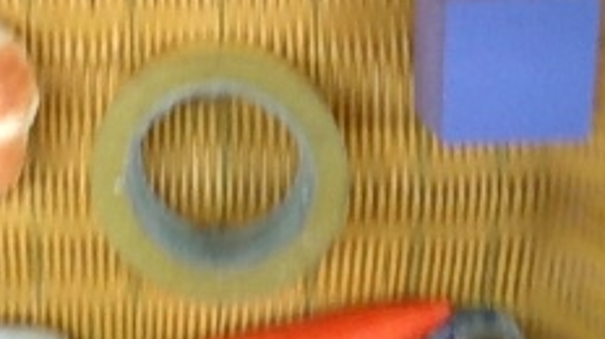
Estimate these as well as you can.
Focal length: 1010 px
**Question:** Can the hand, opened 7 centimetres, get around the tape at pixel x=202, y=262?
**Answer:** No

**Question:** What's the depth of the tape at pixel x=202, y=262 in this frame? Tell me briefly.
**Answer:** Measured from the camera, the tape at pixel x=202, y=262 is 44.9 centimetres away.

